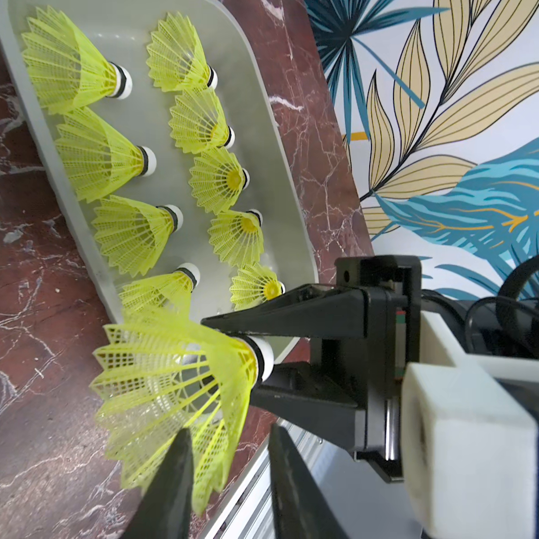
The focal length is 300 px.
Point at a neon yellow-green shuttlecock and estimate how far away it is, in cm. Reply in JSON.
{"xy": [134, 227], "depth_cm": 25.4}
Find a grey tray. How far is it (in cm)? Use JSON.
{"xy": [116, 23], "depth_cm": 28.1}
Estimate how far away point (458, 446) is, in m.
0.07
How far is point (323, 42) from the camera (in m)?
0.63
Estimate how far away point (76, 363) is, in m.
0.24
